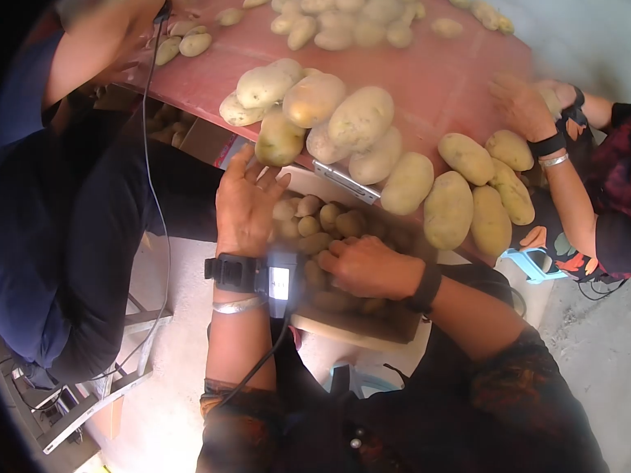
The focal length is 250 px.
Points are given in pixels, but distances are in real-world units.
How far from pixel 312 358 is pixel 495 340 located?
0.579 metres

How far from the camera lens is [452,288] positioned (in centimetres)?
25.1

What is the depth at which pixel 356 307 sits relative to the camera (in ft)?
1.893

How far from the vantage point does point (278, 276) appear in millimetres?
239

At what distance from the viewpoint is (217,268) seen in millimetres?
234

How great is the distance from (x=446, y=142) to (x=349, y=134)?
155 millimetres

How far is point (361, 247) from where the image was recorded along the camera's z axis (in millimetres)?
307

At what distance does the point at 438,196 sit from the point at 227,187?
249mm

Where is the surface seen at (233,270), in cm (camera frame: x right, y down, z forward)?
(-8.0, 3.2, 23.1)

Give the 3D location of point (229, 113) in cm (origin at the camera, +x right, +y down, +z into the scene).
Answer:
(-12.6, -17.2, 31.0)

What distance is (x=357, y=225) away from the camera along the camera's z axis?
0.556 m

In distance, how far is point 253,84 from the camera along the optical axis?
10.40 inches

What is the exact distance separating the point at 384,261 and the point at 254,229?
0.490 feet

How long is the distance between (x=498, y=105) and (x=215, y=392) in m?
0.542

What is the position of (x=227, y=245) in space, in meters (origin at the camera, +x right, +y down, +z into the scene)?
(-0.087, 0.008, 0.237)

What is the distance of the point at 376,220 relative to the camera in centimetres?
63.6

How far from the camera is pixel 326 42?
35.0 cm
